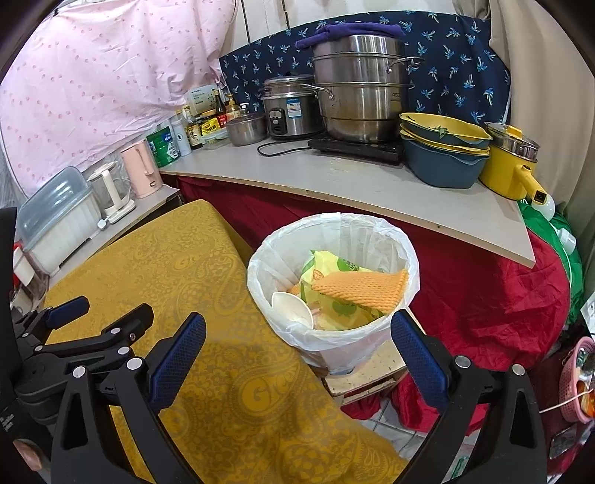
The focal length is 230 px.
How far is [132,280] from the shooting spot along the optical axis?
38.8cm

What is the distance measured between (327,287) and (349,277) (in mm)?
34

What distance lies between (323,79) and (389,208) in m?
0.409

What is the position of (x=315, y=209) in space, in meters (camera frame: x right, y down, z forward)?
(0.045, -0.109, 0.610)

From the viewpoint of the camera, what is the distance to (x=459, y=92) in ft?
1.606

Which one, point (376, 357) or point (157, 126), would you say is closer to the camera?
point (376, 357)

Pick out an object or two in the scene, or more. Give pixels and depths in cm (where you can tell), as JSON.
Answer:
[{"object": "grey counter", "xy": [334, 178], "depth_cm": 51.4}, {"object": "white-lined trash bin", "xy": [275, 256], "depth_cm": 40.2}, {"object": "yellow paisley tablecloth", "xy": [156, 268], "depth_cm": 40.7}, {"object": "orange foam net", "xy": [364, 288]}, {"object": "pink basket", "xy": [580, 376]}]

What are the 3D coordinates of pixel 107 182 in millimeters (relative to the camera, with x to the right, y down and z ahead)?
(-723, -254, 617)

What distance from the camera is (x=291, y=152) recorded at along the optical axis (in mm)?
710

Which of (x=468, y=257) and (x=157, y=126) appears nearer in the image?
(x=468, y=257)

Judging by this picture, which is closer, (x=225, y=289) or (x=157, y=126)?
(x=225, y=289)

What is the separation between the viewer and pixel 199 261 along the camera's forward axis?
405 mm

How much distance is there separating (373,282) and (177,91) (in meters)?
1.353

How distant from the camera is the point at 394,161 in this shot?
0.539 meters

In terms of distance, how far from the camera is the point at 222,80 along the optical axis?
1.076 meters

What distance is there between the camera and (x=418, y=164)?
452 mm

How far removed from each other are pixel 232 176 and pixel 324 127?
44.3 centimetres

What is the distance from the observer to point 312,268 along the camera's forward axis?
0.364m
